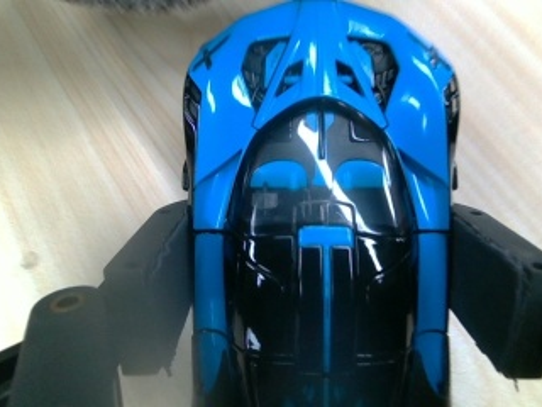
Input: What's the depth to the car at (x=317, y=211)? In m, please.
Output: Its depth is about 0.074 metres.
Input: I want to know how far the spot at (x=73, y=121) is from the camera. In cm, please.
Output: 15.2 centimetres from the camera.
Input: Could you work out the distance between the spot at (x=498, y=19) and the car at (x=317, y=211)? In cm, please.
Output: Looks like 15.3 centimetres.
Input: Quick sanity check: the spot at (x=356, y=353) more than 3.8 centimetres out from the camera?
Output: Yes.
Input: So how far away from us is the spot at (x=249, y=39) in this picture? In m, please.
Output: The depth is 0.084 metres.
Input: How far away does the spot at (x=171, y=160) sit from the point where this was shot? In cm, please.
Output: About 14.5 centimetres.
